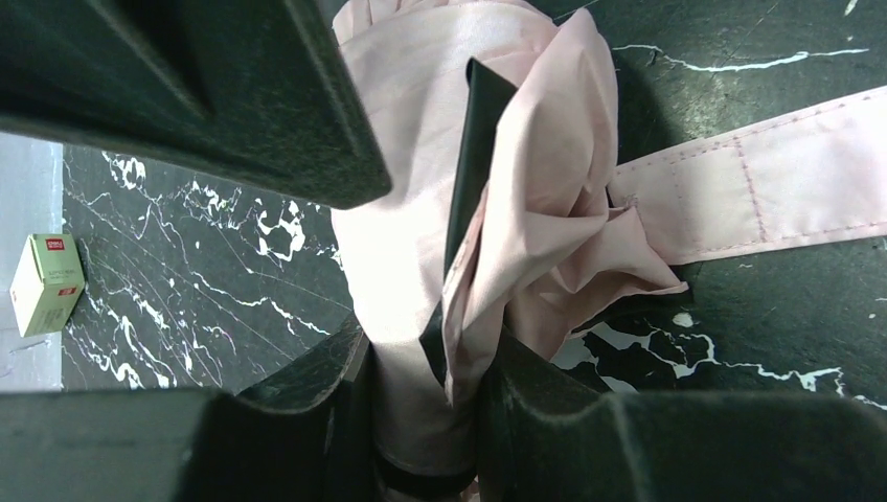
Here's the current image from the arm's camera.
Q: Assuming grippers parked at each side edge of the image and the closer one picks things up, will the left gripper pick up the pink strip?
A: No.
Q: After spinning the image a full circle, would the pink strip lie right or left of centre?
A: Right.
